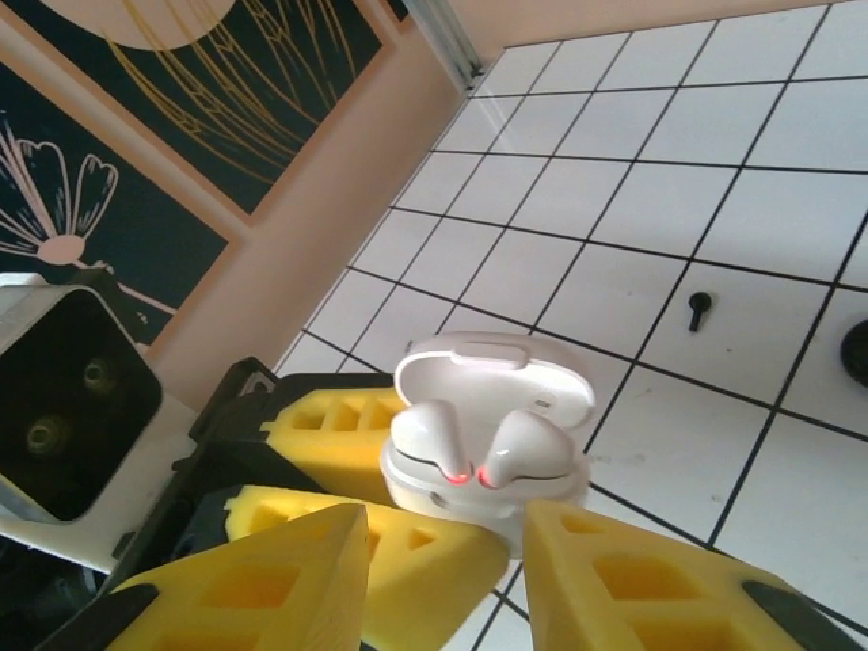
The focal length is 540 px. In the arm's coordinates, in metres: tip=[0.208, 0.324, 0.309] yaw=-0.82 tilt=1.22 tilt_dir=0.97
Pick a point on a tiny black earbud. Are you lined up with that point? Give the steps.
Tiny black earbud: at (697, 309)
Going straight down, the gripper lands at: (506, 563)
Offset right in the picture ≈ 0.058 m
Offset up in the picture ≈ 0.235 m
Picture right, in the arm's axes = (cos(yaw), sin(yaw)) = (cos(-0.82), sin(-0.82)) = (0.682, -0.731)
Picture up, in the arm's axes = (-sin(yaw), cos(yaw)) = (0.731, 0.682)
Move = offset right × picture right + offset up × picture up = 0.058 × (0.682, -0.731) + 0.235 × (0.731, 0.682) = (0.211, 0.118) m
Goal = tip + move = (0.208, 0.324) + (0.211, 0.118) = (0.419, 0.442) m
Distance to move = √(0.211² + 0.118²) = 0.242 m
Lined up (within 0.02 m)? 0.242 ≥ 0.02, so no
